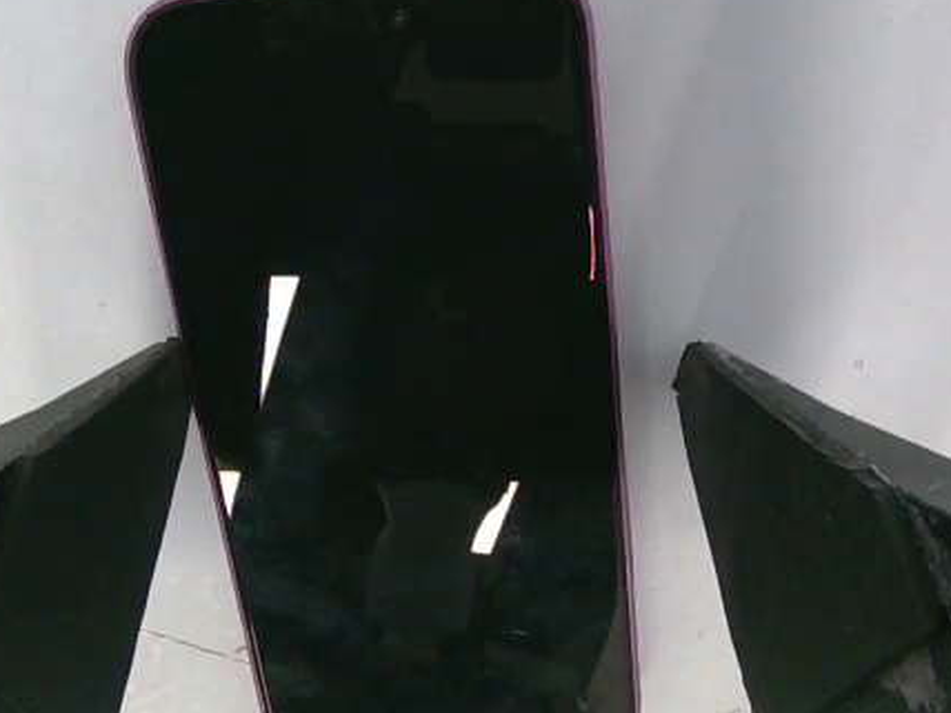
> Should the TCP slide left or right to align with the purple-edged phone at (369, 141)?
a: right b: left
b: left
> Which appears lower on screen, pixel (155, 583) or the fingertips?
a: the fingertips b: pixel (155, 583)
b: pixel (155, 583)
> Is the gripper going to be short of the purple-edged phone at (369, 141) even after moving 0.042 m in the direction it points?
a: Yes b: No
b: No
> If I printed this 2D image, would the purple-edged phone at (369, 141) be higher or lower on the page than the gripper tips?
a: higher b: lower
a: higher
